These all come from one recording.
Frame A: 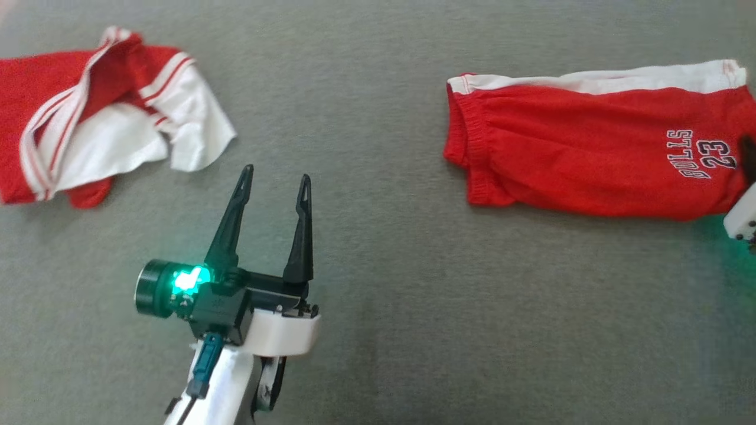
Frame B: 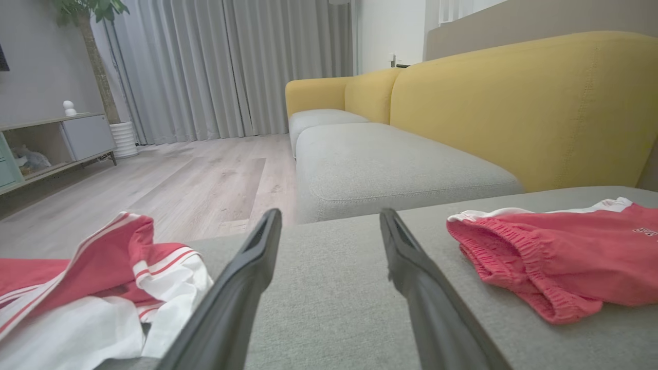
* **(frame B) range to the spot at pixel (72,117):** 6.1ft
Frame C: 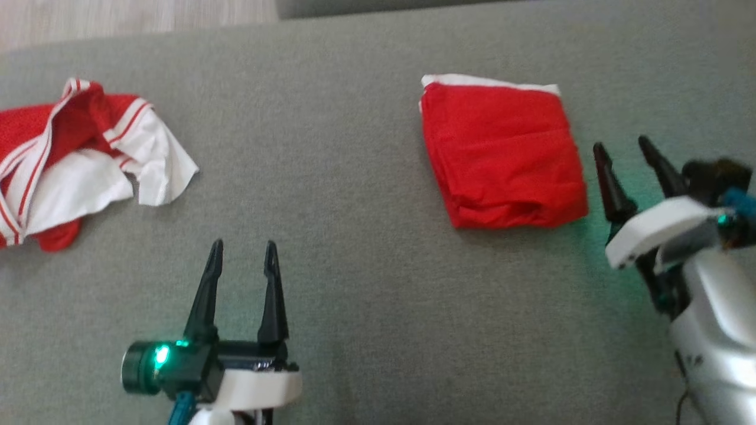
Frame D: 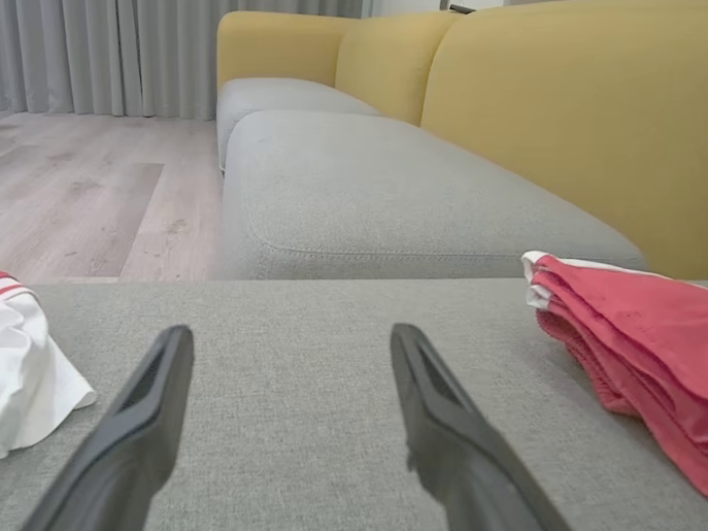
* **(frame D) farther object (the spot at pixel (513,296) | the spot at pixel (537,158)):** The spot at pixel (537,158)
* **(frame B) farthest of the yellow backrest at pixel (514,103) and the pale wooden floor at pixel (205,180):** The pale wooden floor
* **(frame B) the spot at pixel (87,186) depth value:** 5.9ft
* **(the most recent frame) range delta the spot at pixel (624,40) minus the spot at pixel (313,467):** 2.2ft
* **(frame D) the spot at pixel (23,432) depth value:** 0.7ft
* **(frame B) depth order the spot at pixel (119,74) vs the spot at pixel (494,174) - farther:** The spot at pixel (119,74)
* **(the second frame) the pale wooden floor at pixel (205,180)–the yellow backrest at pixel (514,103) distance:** 5.9ft
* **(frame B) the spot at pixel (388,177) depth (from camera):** 2.0ft
